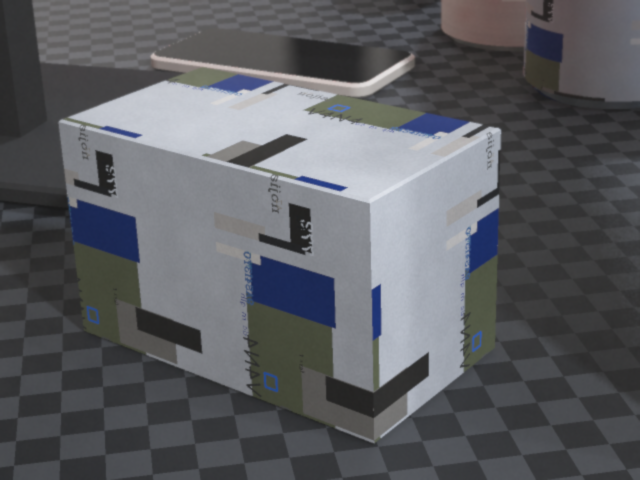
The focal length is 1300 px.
Out of point (159, 11) and the phone at (288, 60), which is closer in?
The phone at (288, 60).
Can you tell how far the box at (288, 241) is from the camera? Measure in centimetres.
About 38.0 cm.
Next, the distance between the box at (288, 241) and the phone at (288, 60). Measure in centimetres.
About 36.1 cm.
I'm checking: point (289, 99) further than 20 cm from the camera?
Yes.
Camera-to-point (359, 358) range? Measure in centimetres.
About 37.9 cm.
Depth reading at point (161, 197)? Measure in centimetres.
About 40.8 cm.
Tell me the distance between point (289, 99) and point (159, 11). Measure in centimetres.
About 45.4 cm.
how far is point (190, 367) from point (107, 152) in real life
Measure in centimetres.
About 7.6 cm.
